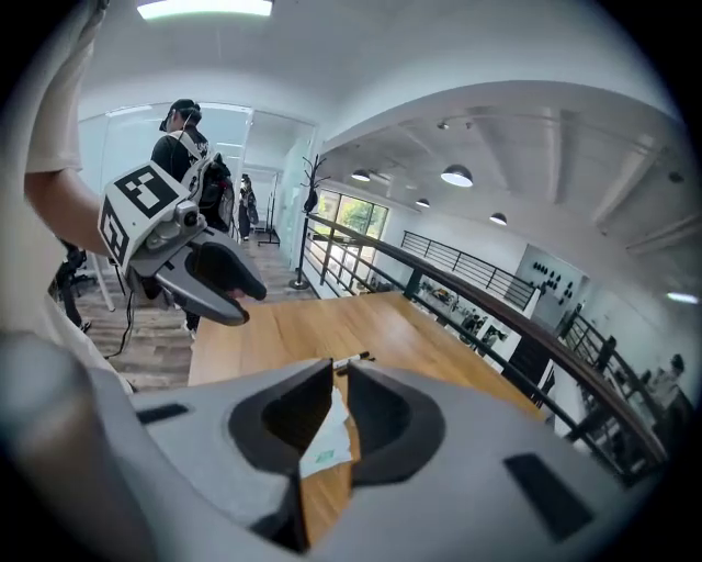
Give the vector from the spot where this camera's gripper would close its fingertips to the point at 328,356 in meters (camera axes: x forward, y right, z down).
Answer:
(0.379, -0.042, 0.188)

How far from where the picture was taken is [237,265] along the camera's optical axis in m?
0.186

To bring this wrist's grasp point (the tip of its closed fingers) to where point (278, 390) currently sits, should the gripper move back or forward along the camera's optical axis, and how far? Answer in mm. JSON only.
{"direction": "back", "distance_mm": 50}

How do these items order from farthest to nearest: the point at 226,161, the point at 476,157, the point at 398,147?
1. the point at 398,147
2. the point at 476,157
3. the point at 226,161

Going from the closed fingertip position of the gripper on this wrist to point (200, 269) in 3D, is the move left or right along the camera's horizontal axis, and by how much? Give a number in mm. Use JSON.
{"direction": "left", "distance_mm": 183}

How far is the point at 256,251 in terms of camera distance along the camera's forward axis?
3176 mm

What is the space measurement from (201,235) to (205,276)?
6.2 cm

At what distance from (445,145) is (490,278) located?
4.177 metres

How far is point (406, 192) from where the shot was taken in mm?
5271

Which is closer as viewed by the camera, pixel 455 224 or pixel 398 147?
pixel 398 147

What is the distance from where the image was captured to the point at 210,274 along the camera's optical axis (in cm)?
19.4

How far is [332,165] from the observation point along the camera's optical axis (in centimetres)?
419.6

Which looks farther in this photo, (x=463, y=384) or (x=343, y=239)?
(x=343, y=239)

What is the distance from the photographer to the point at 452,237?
5.374 m

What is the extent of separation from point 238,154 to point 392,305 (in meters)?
2.531

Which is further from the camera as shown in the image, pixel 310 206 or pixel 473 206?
pixel 473 206

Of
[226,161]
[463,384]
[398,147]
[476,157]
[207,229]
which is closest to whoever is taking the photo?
[207,229]

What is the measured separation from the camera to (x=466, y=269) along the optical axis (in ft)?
16.580

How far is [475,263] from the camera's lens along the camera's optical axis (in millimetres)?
4793

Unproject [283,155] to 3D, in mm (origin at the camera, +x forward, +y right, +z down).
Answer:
(3549, -1570, -3202)

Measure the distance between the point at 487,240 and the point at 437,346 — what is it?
5.907 meters

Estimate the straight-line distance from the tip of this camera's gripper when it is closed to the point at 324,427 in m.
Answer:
0.294

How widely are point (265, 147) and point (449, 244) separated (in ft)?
21.443

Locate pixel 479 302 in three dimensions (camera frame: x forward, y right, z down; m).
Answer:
(0.697, 0.688, 0.119)

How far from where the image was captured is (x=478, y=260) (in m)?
4.658

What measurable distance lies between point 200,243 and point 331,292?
202.5cm

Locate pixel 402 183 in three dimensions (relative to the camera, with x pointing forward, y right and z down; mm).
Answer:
(4669, 1833, -3022)
